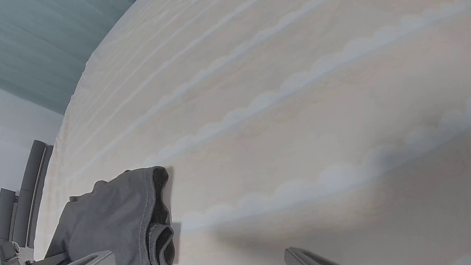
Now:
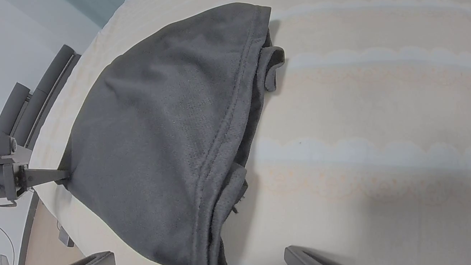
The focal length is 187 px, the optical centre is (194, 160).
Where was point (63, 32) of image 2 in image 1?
[29, 129]
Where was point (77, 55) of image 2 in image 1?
[50, 147]
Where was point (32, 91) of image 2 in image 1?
[18, 192]
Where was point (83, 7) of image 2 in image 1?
[41, 101]
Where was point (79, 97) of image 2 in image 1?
[54, 219]
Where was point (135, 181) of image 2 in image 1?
out of view
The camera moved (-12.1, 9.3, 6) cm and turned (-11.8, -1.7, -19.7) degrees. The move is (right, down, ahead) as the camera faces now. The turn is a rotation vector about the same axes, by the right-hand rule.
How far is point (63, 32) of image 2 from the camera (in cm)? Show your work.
Match in image 1: (29, 129)
Lens distortion: too large to triangulate
Depth by eye ≈ 152.9 cm
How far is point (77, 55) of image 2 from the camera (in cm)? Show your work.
Match in image 1: (50, 147)
Lens distortion: too large to triangulate
Depth by eye ≈ 173.6 cm
